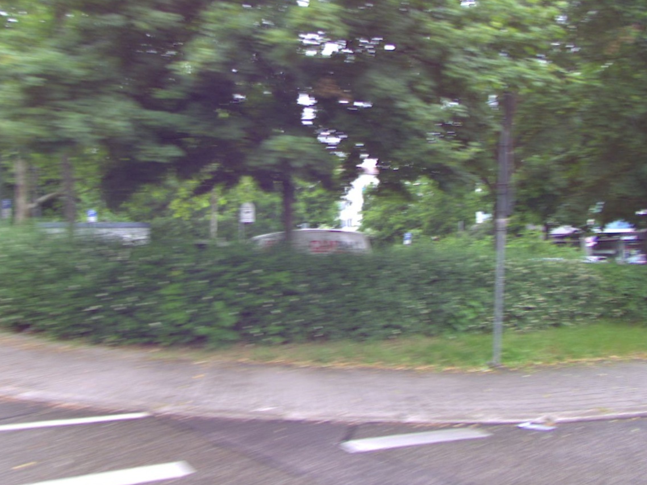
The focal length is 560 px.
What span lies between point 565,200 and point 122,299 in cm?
1183

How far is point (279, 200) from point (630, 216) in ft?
72.9

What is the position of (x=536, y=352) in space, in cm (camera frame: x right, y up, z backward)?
(324, -166, -931)

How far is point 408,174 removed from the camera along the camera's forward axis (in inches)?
450

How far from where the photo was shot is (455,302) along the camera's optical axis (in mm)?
9859

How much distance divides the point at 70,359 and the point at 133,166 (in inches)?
104

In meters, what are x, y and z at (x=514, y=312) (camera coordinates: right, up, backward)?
(3.43, -1.25, -10.93)

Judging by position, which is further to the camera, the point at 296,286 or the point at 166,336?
the point at 296,286

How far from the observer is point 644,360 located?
9684 millimetres

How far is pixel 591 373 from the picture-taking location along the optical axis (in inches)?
325

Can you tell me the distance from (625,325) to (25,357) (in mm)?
10281

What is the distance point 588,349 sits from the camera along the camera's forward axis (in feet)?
32.7

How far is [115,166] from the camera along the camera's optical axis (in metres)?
7.55

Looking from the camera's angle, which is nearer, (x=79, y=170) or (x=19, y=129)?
(x=19, y=129)

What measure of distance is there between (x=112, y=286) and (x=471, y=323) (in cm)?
614

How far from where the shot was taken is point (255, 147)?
24.6 feet

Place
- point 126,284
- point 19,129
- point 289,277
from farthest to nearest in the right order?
1. point 289,277
2. point 126,284
3. point 19,129

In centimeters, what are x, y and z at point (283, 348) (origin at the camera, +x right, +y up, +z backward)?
(-59, -149, -819)

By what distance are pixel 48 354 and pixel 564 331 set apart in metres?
8.41

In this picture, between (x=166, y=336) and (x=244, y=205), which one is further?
(x=244, y=205)

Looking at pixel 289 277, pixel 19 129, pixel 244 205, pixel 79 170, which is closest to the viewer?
pixel 19 129

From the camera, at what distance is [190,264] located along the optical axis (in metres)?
7.51

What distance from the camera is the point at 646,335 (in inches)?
424
